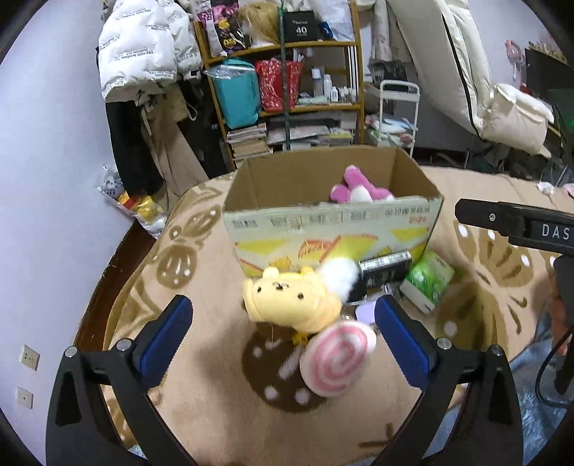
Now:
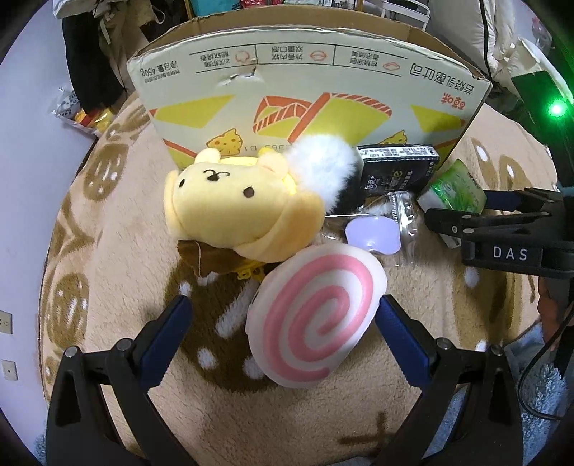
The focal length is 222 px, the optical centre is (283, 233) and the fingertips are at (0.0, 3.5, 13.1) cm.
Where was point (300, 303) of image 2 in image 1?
[329, 350]
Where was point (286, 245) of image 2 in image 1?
[321, 323]
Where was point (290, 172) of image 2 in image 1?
[322, 284]
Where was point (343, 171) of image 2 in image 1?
[352, 279]
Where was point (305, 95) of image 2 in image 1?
[327, 237]
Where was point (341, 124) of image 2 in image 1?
[349, 250]
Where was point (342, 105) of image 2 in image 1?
[348, 240]
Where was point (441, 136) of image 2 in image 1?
[414, 241]
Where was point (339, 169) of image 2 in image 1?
[349, 279]
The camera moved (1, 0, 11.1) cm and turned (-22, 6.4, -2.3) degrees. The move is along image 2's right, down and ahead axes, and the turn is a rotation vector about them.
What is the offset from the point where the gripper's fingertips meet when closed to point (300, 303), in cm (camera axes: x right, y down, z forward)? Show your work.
Match in image 1: (329, 350)
Lens distortion: too large to triangulate
Estimated depth: about 9.4 cm
Right of the camera = (x - centre x) * depth / focal length = (300 - 283) * 9.4 / 222 = 0.7 cm
Down from the camera = (y - centre y) * depth / focal length = (303 - 233) * 9.4 / 222 = 3.0 cm
From the fingertips = (right, down, depth) - fingertips = (0.7, 3.0, 9.4) - (0.0, 3.5, 13.1) = (0.7, -0.5, -3.7) cm
Between the fingers? maybe
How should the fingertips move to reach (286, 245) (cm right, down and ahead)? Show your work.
Match in image 1: (321, 323)
Lens distortion: too large to triangulate
Estimated depth: about 11.9 cm
Right of the camera = (x - centre x) * depth / focal length = (286 - 283) * 11.9 / 222 = 0.2 cm
Down from the camera = (y - centre y) * depth / focal length = (245 - 233) * 11.9 / 222 = 0.6 cm
From the fingertips = (right, down, depth) - fingertips = (0.2, 0.6, 11.9) - (0.0, 3.5, 13.1) = (0.2, -2.9, -1.2) cm
Between the fingers? no
